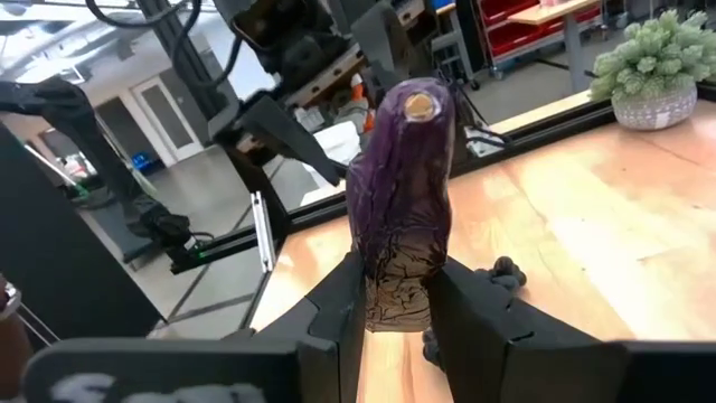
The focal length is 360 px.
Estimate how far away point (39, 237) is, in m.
1.858
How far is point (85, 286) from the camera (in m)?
1.991
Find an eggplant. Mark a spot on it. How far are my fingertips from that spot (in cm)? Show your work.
Where the fingertips would meet: pixel (394, 265), depth ~ 10.9 cm
Eggplant: pixel (398, 172), depth ~ 7.9 cm
Forward = object depth - fingertip depth = 7.9 - 10.9 = -3.0 cm
Right of the fingertips ~ -0.2 cm
Down from the fingertips ~ -2.5 cm
Total distance = sqrt(forward**2 + right**2 + down**2) = sqrt((-3.0)**2 + (-0.2)**2 + (-2.5)**2) = 3.9 cm
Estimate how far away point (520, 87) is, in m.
3.289
